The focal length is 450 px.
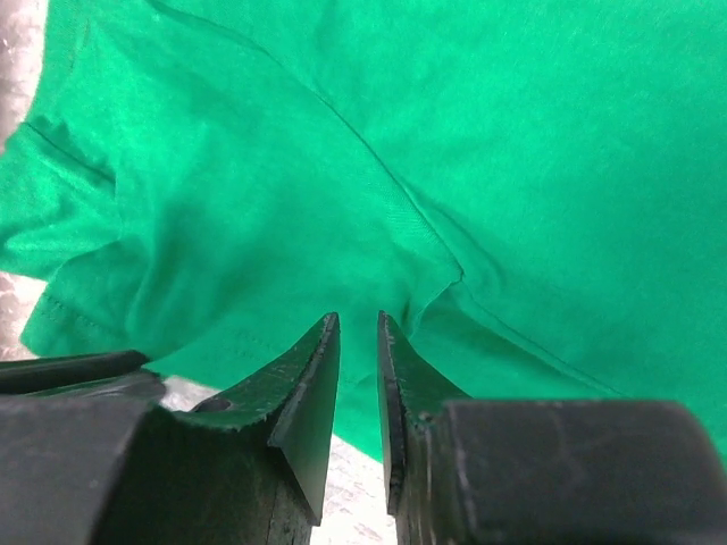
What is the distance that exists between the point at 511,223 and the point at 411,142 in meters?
0.05

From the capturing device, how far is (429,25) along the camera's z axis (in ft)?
0.49

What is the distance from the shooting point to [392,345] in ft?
0.37

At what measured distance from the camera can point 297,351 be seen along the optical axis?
110 millimetres

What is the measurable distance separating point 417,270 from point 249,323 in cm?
8.8

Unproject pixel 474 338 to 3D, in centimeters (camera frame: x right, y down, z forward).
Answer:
(4.0, 2.7, 17.7)

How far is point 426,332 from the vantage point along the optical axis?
182 millimetres

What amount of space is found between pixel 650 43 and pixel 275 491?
157 millimetres

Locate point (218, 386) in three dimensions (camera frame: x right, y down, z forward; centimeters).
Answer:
(-7.2, 5.4, 20.8)

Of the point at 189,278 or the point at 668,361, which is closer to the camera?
the point at 668,361

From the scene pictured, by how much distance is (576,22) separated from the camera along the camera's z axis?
0.14 meters

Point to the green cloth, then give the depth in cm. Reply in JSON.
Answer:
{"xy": [511, 136], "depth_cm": 15.5}

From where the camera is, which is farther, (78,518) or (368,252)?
(368,252)

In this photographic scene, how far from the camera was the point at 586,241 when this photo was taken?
15.7 cm

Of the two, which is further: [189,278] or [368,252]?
[189,278]

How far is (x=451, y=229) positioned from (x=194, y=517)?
0.433 feet

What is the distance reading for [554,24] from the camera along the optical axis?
0.14 meters

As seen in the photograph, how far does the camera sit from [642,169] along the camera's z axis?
0.471ft
